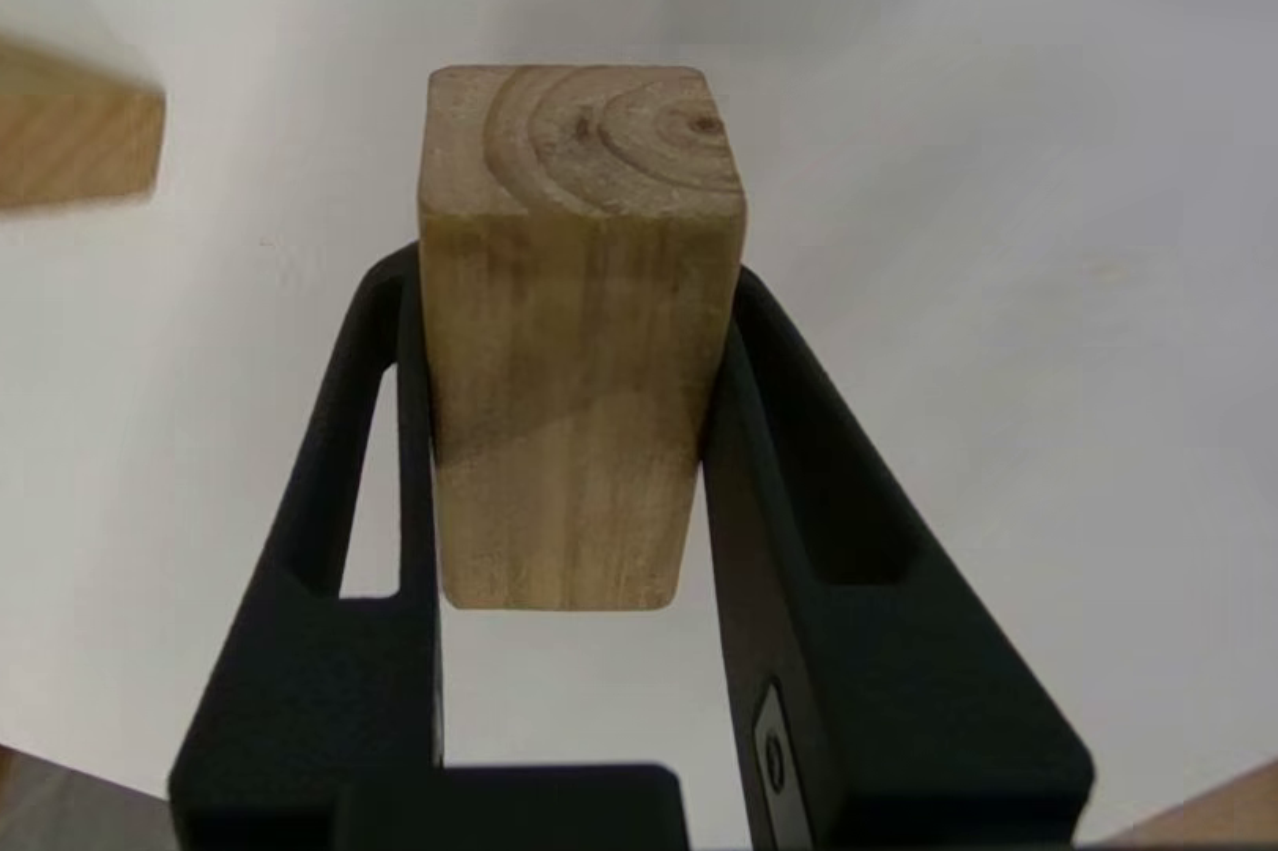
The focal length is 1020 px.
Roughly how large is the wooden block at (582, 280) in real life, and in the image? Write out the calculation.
Actual size ≈ 6.2 cm
Edges: (582, 66), (582, 609)
Size in the image = 609 − 66 = 543 px
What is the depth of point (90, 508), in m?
0.277
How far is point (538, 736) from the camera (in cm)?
31.7
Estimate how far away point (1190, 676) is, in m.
0.262
